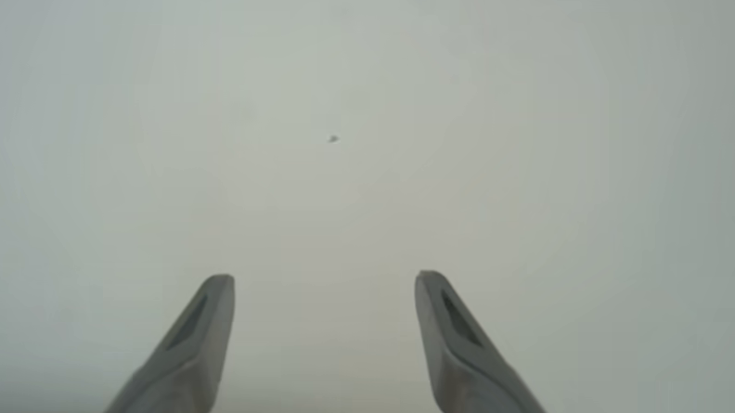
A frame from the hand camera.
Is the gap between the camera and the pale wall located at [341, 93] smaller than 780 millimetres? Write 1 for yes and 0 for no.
1
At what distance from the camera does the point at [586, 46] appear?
386 millimetres
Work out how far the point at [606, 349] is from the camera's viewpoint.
499 millimetres
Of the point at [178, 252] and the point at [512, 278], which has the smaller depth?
The point at [178, 252]
